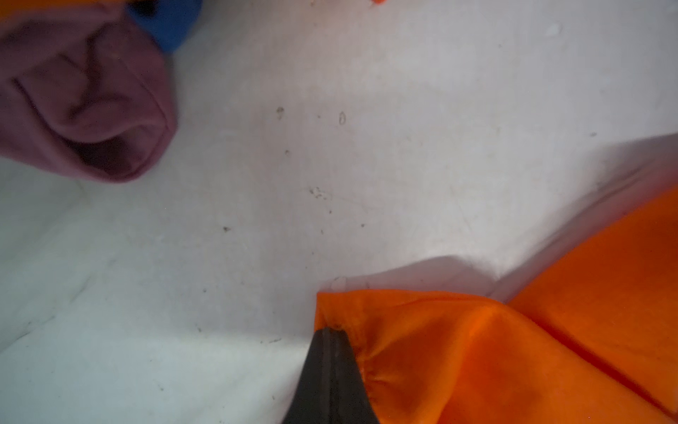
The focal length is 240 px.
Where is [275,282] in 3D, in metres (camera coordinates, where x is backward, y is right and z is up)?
(-0.095, -0.023, -0.028)

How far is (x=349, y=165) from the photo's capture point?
82 millimetres

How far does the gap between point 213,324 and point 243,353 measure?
1.8cm

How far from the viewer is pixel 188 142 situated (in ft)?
0.274

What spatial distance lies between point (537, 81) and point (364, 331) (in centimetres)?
9.8

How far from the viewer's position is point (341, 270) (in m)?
0.092

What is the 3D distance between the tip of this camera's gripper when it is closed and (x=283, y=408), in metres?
0.046

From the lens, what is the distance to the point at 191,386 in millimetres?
109

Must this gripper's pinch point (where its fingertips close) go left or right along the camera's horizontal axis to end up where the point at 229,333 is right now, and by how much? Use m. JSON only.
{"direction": "left", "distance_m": 0.045}

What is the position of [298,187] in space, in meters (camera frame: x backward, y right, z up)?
(-0.085, -0.013, 0.007)

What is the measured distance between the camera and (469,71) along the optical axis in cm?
7.3

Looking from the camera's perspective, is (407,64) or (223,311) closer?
(407,64)

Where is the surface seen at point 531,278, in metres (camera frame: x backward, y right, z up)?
(-0.087, 0.072, -0.024)

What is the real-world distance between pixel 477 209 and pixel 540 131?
0.029m

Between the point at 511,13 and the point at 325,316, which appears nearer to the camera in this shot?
the point at 511,13

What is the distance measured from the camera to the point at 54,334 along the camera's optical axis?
0.105 meters

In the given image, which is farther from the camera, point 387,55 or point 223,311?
point 223,311

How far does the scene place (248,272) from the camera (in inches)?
3.72

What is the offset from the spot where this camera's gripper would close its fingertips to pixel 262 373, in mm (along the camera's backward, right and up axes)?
(-11, -32, -18)

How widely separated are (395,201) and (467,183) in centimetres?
2.4

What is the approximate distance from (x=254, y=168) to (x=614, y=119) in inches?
4.59

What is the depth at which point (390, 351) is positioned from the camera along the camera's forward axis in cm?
9.4

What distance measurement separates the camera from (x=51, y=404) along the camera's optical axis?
0.115 m

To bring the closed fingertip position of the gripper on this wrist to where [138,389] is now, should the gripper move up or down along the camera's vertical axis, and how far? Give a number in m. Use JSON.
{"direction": "down", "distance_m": 0.028}

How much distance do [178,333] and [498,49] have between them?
0.503 feet
